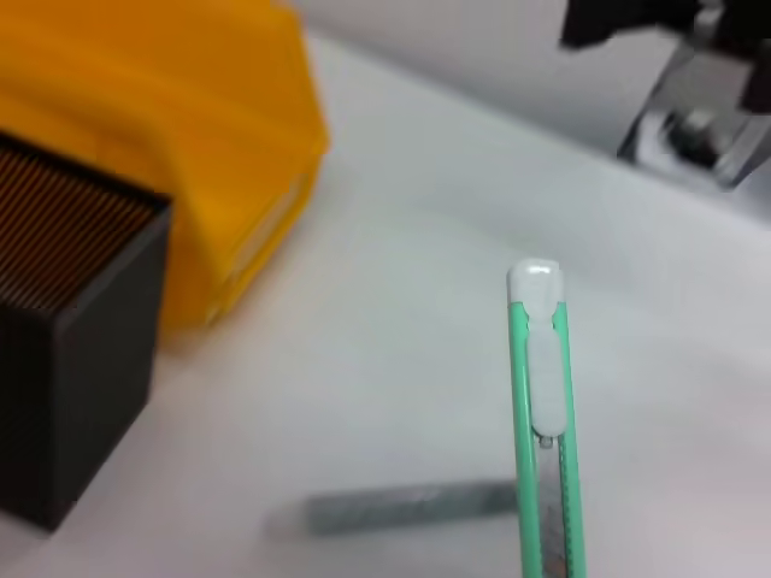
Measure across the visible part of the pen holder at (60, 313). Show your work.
True size ~ 12.2 cm
Opposite edges: (84, 169), (84, 490)
Apparent size = 490 - 169 = 321 px
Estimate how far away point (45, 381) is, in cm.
21.9
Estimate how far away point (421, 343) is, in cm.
39.7
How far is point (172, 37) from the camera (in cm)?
38.6
